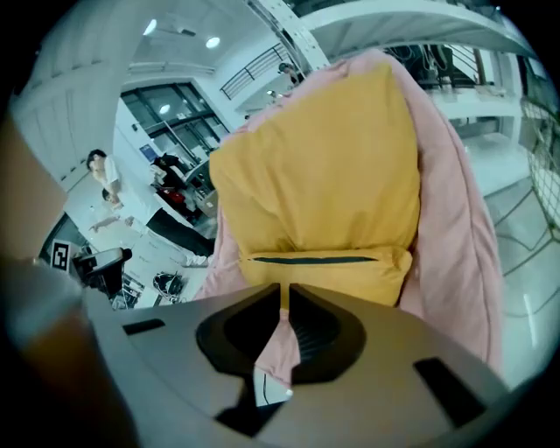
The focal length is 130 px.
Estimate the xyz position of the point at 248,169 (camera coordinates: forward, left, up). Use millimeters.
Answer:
(278, 79, 117)

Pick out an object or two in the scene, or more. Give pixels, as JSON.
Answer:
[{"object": "pink cushion", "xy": [278, 351]}]

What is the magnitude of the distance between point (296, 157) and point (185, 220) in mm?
2873

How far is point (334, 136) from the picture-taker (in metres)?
0.177

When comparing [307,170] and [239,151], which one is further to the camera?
[239,151]

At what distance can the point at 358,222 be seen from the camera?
0.193 metres

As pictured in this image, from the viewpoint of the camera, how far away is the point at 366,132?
0.504 ft

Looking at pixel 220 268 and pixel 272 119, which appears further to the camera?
pixel 220 268

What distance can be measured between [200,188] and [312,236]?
2820mm

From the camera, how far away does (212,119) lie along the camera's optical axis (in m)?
3.719

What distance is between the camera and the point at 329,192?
20.5 cm

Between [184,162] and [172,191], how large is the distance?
72.0cm

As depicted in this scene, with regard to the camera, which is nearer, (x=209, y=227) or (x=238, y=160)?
(x=238, y=160)

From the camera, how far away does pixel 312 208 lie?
0.748 feet

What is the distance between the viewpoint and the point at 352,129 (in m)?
0.162

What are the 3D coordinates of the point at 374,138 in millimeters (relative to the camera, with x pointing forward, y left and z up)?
(151, -130, 121)

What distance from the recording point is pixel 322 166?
20.0 cm

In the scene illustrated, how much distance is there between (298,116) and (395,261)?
0.951 feet
